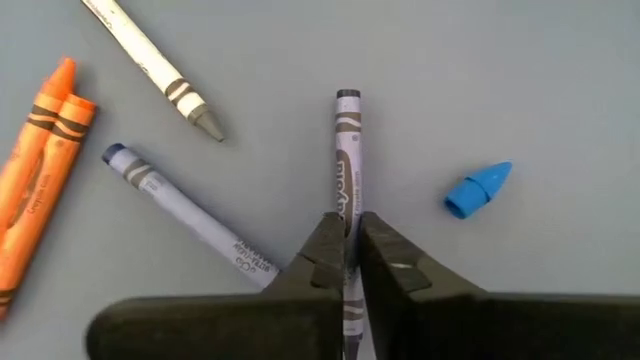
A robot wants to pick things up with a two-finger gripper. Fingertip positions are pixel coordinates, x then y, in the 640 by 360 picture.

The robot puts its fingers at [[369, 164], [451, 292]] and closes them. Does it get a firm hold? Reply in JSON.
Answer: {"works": false, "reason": "misses"}

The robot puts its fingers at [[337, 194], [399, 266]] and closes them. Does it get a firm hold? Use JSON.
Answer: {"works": false, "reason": "misses"}

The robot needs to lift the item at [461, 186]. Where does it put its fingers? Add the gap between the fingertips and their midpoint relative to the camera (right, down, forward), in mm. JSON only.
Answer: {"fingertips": [[444, 149], [504, 222]], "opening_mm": 33, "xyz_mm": [53, 2, 112]}

